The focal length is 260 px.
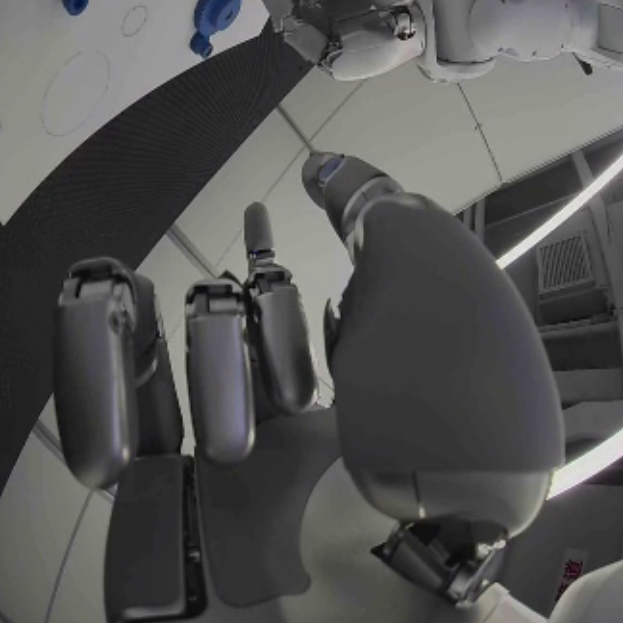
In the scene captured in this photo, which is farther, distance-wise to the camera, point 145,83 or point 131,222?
point 131,222

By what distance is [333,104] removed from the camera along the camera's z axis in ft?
3.358

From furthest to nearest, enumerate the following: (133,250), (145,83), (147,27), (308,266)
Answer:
(308,266), (133,250), (145,83), (147,27)

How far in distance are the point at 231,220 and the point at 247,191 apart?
0.148m

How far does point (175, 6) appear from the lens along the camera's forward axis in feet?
0.464

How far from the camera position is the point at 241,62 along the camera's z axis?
0.360 metres

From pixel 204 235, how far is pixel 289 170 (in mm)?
539

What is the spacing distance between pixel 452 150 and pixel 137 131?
1.306 metres

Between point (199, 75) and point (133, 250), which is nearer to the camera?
point (199, 75)

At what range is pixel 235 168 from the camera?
1.157 metres

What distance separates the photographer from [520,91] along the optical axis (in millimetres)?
783

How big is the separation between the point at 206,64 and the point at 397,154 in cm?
106.9

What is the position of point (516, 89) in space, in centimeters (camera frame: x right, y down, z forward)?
(97.5, -80.9, 78.6)

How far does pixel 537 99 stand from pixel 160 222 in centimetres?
167.0

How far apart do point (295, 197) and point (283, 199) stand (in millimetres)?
58

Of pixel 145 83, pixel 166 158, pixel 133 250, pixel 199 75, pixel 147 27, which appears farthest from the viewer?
pixel 133 250

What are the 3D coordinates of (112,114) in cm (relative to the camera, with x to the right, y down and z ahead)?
(-20.4, -14.7, 18.2)

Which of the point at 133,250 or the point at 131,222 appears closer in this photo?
the point at 131,222

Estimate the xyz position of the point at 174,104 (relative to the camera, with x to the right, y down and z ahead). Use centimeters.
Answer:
(-20.2, -22.6, 28.9)

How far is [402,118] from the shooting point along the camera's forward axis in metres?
1.026

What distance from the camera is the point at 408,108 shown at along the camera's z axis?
39.38 inches

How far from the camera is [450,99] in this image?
932mm

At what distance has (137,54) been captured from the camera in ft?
0.497
